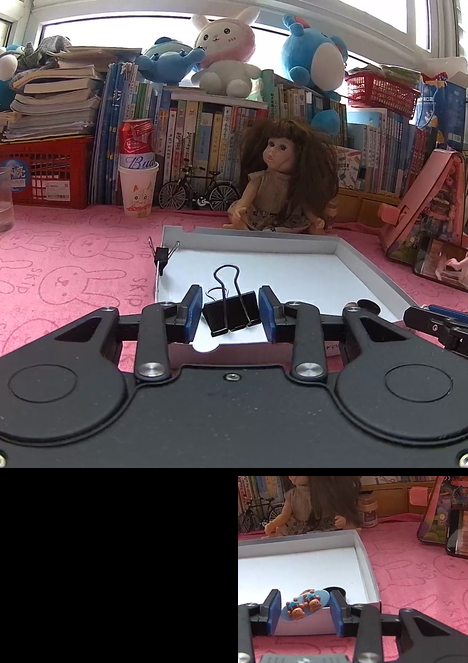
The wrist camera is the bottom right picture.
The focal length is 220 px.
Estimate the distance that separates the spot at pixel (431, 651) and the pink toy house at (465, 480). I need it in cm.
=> 36.5cm
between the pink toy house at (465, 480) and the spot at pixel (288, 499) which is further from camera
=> The spot at pixel (288, 499)
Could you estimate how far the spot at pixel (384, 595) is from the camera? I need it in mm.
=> 279mm
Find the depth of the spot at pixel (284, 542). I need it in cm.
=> 40.0cm
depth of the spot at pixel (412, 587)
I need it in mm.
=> 286mm
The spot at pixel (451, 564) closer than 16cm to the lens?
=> Nope
